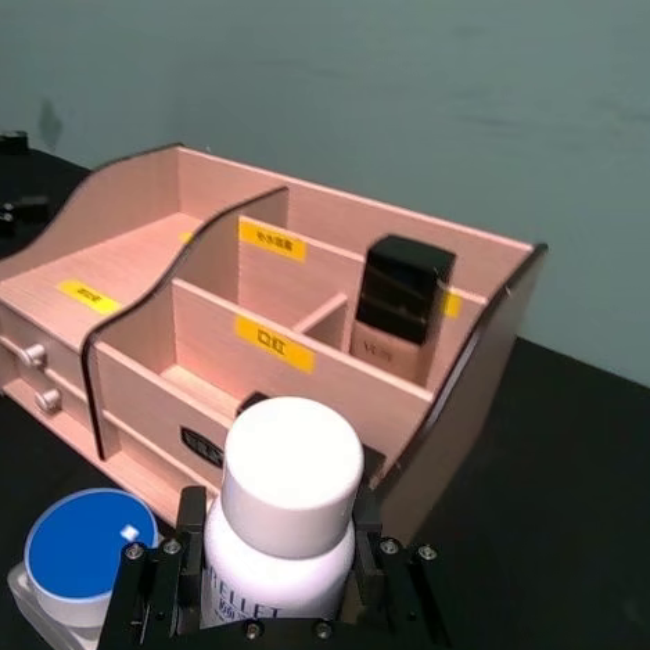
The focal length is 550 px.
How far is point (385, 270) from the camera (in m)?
0.26
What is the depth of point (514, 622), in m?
0.26
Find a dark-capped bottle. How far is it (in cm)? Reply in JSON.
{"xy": [401, 311], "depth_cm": 25.9}
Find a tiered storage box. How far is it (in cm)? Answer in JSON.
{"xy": [144, 264], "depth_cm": 37.6}
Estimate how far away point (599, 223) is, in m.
0.40
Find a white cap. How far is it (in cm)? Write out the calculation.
Location: (291, 514)
Endpoints: (282, 557), (301, 398)
Size in pixels = sqrt((301 - 282)^2 + (557 - 398)^2) = 160 px
Real size ≈ 3.9 cm
Depth = focal length * real size / size in pixels = 550 * 3.9 / 160 = 13.4 cm
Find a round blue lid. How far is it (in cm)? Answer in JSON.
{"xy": [89, 553], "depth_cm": 22.3}
